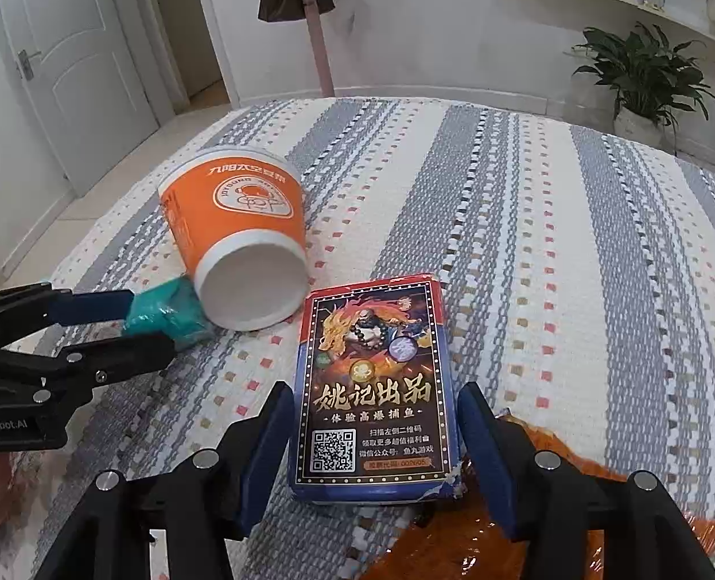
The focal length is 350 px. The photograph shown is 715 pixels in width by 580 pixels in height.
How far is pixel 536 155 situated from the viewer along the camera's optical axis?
24.1cm

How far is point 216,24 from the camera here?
4.309 ft

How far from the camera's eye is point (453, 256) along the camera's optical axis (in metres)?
0.19

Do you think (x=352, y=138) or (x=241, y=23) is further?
(x=241, y=23)

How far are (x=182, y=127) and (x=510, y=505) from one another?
232.4cm

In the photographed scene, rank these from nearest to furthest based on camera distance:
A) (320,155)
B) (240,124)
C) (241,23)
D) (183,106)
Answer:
(320,155), (240,124), (241,23), (183,106)

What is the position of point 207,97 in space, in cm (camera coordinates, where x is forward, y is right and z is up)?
(221.3, -114.5, 145.3)

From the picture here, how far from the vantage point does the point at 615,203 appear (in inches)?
7.72

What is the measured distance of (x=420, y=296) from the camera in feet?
0.46

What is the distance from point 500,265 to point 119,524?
19.0 centimetres

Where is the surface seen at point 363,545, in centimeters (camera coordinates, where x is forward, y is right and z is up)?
(10.2, 0.1, -9.1)

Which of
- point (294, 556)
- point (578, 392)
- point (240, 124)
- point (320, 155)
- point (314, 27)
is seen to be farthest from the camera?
point (314, 27)

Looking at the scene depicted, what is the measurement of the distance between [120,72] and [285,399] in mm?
2490

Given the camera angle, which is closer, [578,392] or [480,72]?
[578,392]

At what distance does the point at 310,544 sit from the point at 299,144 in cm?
30.8

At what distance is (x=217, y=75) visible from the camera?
8.487 feet

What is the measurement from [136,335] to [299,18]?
54.30 inches

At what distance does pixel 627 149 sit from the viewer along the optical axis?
24.0 cm

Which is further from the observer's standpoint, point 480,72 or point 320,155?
point 480,72

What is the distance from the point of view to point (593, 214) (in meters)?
0.19

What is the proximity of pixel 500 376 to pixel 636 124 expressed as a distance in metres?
1.28

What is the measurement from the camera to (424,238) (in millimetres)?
199

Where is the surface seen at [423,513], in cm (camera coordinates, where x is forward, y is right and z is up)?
(10.2, 2.2, -7.6)
